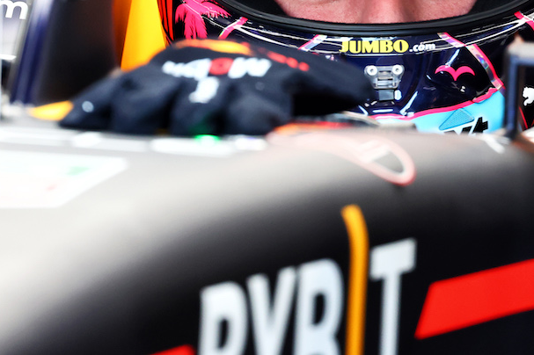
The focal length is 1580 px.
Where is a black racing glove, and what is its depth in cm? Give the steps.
Position in the image: (219, 91)
Edge pixels: (75, 103), (367, 78)
Span in pixels = sqrt((367 - 75)^2 + (103 - 78)^2) = 293 px
True span: about 15.5 cm
Depth = focal length * true span / span in pixels = 1580 * 15.5 / 293 = 83.6 cm
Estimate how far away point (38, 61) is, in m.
0.854
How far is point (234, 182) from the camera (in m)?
0.762
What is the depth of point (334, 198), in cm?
77.3
